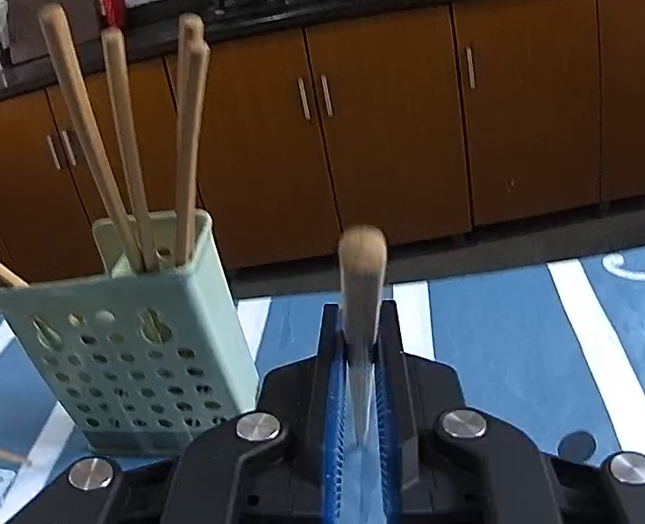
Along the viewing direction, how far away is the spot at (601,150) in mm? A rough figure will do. Approximately 1423 mm
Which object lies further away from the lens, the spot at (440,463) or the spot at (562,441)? The spot at (562,441)
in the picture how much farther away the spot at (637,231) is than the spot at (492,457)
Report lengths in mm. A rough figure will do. Approximately 1389 mm
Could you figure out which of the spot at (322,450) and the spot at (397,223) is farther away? The spot at (397,223)
